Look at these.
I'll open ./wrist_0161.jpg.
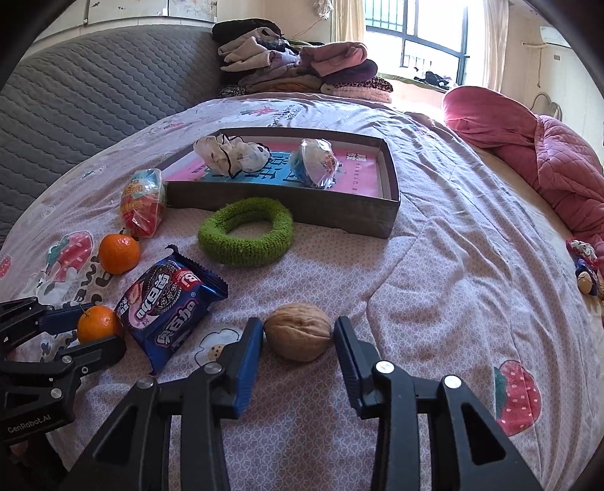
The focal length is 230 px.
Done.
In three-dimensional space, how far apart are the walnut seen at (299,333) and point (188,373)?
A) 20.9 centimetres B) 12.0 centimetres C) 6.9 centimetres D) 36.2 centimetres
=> C) 6.9 centimetres
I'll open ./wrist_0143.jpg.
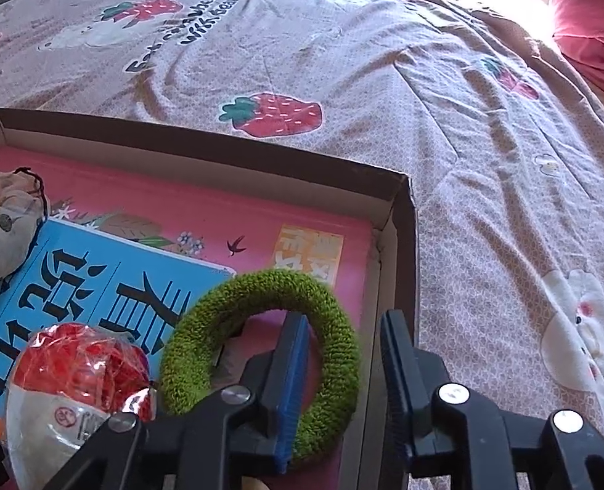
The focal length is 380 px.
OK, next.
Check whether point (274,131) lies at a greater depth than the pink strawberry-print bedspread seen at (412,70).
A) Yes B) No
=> B) No
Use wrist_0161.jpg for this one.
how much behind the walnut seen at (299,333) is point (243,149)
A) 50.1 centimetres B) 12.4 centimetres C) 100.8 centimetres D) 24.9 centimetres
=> B) 12.4 centimetres
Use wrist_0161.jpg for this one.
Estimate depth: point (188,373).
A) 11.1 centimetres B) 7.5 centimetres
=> A) 11.1 centimetres
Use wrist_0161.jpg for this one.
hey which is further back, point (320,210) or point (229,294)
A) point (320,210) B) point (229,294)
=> A) point (320,210)
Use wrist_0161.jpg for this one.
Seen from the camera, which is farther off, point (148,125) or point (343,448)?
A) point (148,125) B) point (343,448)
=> A) point (148,125)
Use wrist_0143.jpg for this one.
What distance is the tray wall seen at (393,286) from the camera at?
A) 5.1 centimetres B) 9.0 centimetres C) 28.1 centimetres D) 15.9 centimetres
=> D) 15.9 centimetres
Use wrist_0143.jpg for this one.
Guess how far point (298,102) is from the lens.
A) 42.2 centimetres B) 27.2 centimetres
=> B) 27.2 centimetres
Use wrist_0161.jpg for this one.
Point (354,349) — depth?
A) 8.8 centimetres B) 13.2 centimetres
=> A) 8.8 centimetres
